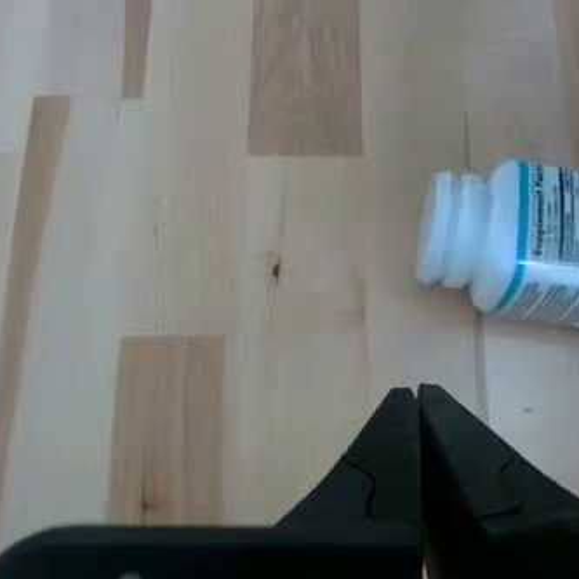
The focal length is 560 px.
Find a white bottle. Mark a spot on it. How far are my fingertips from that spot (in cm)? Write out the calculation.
Where the fingertips would meet: pixel (414, 413), depth ~ 10.9 cm
White bottle: pixel (543, 235), depth ~ 18.5 cm
Ahead = object depth - fingertip depth = 18.5 - 10.9 = 7.6 cm
Right of the fingertips ~ 5.0 cm
Down from the fingertips ~ -4.6 cm
Distance = sqrt(ahead**2 + right**2 + down**2) = sqrt(7.6**2 + 5.0**2 + (-4.6)**2) = 10.2 cm
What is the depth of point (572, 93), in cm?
24.2
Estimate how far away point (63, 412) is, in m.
0.197
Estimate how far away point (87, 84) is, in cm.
23.2
